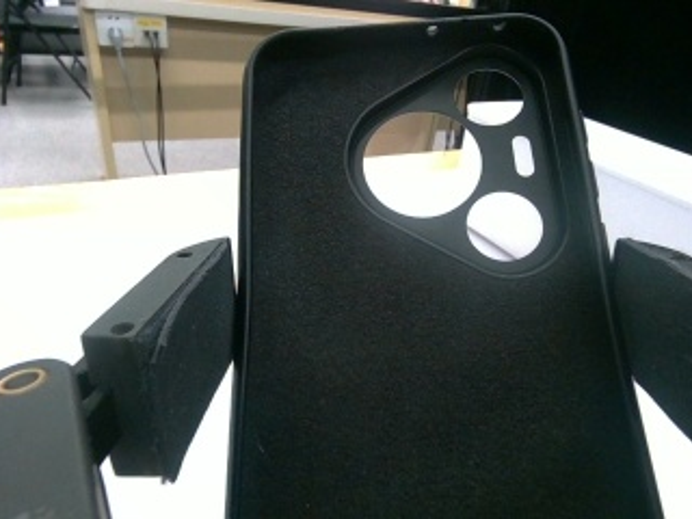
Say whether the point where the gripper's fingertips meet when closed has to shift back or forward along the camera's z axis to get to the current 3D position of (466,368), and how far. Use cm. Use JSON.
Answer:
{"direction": "back", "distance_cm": 2.0}

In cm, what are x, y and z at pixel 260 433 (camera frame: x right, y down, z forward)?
(-1.6, 3.3, 9.0)

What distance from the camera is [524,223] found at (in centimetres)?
32.8

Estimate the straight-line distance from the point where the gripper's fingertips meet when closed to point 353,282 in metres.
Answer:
0.020

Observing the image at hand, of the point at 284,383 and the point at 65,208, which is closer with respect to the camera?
the point at 284,383

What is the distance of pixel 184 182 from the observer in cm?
45.6

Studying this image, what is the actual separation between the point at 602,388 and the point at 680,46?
123.7 centimetres

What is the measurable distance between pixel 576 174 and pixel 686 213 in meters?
0.192

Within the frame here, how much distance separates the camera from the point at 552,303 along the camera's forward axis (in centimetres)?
9.2

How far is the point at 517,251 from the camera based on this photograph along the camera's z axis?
1.116ft

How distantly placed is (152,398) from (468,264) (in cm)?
6.3

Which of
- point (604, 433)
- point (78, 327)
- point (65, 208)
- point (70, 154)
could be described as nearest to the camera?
point (604, 433)

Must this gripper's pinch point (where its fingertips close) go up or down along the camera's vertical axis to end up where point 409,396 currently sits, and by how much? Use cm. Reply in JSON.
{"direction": "down", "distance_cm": 2.4}

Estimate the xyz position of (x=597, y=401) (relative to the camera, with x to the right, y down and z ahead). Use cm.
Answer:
(4.8, 2.7, 8.6)

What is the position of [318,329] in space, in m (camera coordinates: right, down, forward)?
(-0.005, 0.014, 0.095)

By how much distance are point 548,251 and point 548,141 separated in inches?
1.04

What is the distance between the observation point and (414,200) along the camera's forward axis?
426 millimetres

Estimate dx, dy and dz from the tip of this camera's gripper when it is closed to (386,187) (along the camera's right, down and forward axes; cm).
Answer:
(2.3, -7.1, 33.6)

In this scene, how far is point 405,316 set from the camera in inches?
3.72

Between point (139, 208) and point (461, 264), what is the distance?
0.322 meters

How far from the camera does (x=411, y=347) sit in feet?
0.304

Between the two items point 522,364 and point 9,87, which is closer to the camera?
point 522,364

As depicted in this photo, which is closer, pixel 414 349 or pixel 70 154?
pixel 414 349

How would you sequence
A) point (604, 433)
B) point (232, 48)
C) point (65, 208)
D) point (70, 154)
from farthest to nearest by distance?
1. point (70, 154)
2. point (232, 48)
3. point (65, 208)
4. point (604, 433)

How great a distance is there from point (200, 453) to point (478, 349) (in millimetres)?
147

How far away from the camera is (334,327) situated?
9.5cm

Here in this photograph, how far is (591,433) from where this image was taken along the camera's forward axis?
8.5 centimetres
